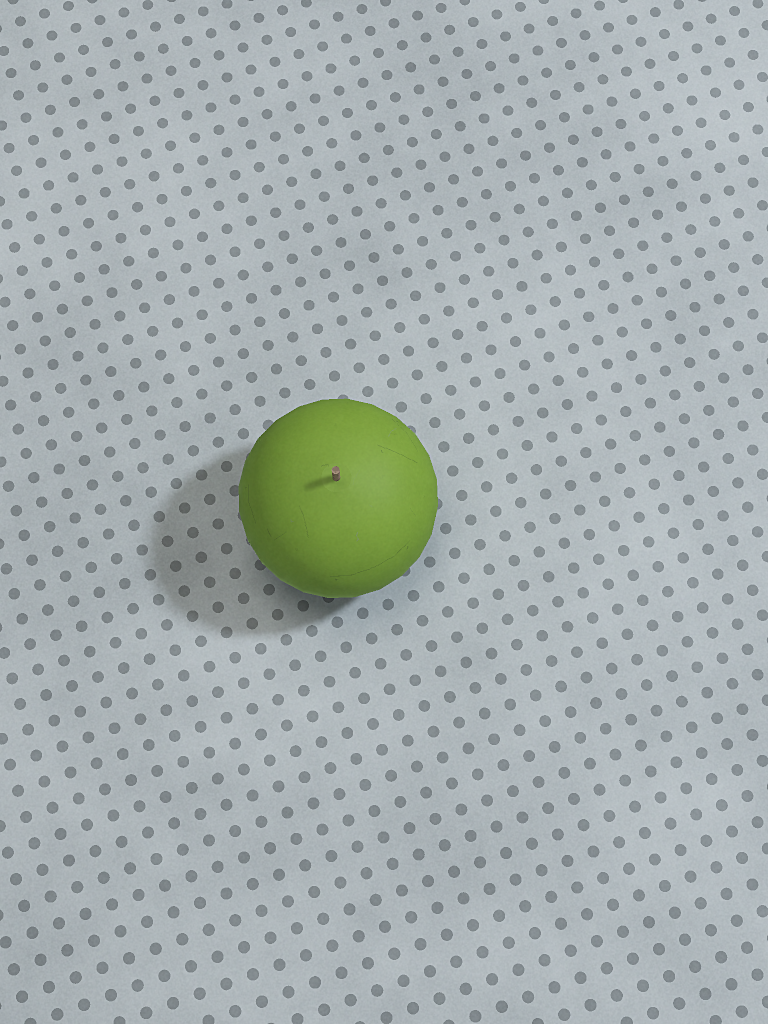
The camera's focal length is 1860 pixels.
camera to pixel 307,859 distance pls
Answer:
62.3 cm
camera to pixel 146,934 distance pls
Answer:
61.7 cm
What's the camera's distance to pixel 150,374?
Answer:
65.7 cm
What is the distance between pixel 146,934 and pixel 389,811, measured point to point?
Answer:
9.0 cm
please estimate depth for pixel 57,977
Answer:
61.4 cm
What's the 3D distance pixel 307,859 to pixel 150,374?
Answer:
17.8 cm
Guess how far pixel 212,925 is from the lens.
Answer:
61.8 cm
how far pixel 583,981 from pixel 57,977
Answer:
17.4 cm
